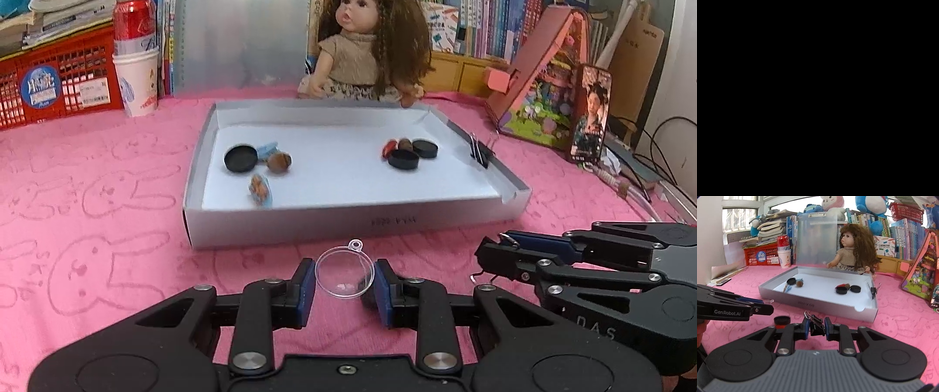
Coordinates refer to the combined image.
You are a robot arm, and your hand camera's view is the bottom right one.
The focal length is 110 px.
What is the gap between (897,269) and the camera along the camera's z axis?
1.480 ft

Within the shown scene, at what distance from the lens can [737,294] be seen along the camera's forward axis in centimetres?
32.9

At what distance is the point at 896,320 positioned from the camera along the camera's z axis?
0.205 m

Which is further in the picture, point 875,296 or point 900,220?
point 900,220

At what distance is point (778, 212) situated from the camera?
20.02 inches

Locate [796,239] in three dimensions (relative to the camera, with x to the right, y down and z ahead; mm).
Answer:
(-112, -301, 582)

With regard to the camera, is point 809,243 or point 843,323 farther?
point 809,243

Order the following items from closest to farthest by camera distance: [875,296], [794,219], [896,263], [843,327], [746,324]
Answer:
[843,327], [746,324], [875,296], [896,263], [794,219]

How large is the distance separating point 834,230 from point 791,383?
601mm

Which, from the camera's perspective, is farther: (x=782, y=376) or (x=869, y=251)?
(x=869, y=251)

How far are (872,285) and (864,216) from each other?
427 millimetres

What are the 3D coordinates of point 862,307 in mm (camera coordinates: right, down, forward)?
(110, 36, 255)

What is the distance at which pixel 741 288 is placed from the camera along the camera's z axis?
0.370 m

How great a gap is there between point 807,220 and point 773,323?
56.7cm

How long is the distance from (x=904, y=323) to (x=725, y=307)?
12.42 inches

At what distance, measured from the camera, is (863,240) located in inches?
14.49

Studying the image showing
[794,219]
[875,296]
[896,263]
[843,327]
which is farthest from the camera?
[794,219]

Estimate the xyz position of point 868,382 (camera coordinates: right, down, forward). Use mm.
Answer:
(22, 38, 32)

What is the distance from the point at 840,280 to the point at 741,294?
357 mm

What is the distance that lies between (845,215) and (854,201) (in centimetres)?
14.7

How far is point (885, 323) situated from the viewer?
20.3cm

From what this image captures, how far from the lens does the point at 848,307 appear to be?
8.25 inches

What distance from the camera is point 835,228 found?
50.4 centimetres
